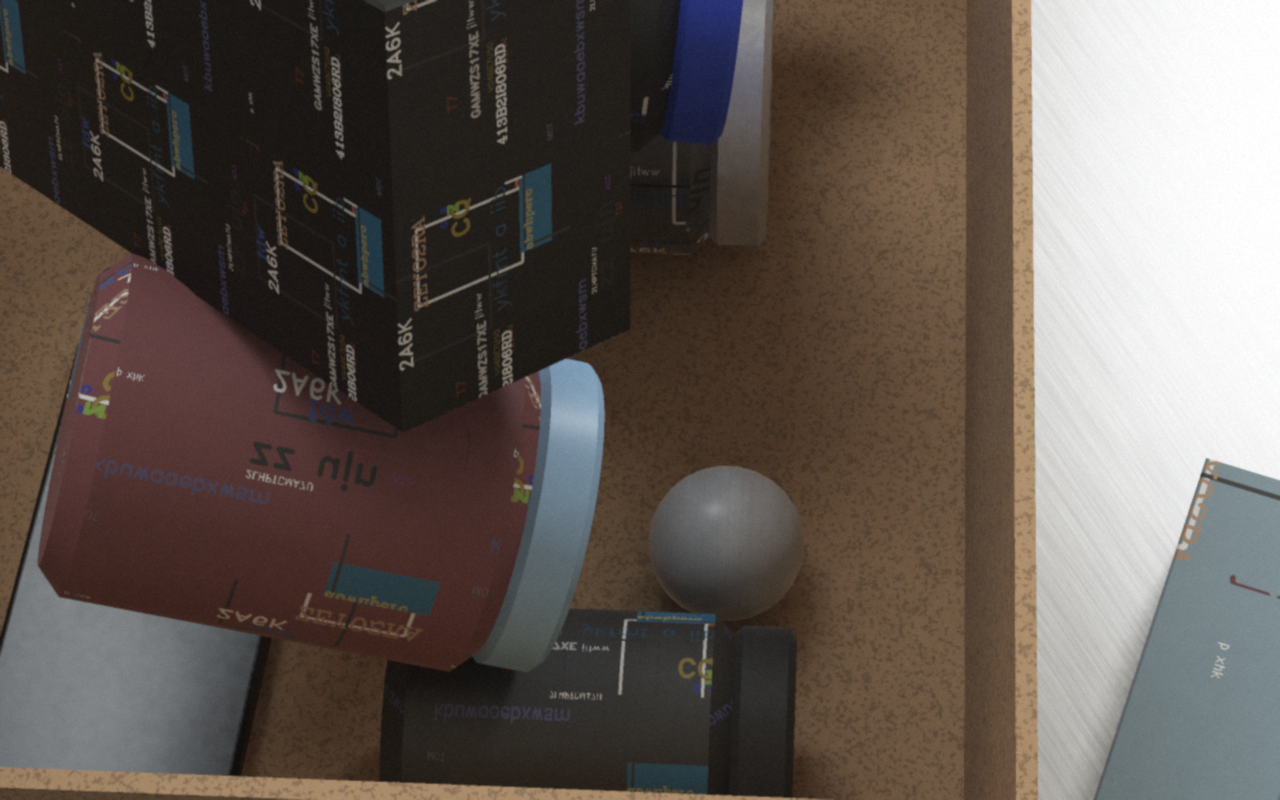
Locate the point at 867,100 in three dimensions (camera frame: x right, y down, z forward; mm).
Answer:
(65, -85, 963)

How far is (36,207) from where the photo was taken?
0.95 m

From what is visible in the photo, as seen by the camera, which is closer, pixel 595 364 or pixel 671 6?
pixel 671 6

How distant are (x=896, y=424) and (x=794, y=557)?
6.6 cm

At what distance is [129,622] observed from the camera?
34.46 inches

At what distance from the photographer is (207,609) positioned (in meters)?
0.76

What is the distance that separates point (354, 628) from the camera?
76.0 cm

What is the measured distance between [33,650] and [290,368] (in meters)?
0.17

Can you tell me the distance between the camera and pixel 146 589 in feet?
2.46

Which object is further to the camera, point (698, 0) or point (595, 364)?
point (595, 364)

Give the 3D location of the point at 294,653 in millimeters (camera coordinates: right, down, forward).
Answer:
(-90, 66, 879)

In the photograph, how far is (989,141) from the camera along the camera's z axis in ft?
2.76

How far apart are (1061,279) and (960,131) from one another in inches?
2.14

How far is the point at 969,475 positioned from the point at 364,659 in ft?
0.54

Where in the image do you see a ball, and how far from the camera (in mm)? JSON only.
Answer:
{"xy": [726, 543], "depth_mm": 851}

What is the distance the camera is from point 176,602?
29.71 inches

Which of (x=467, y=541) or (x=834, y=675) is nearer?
(x=467, y=541)

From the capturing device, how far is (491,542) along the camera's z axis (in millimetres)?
749
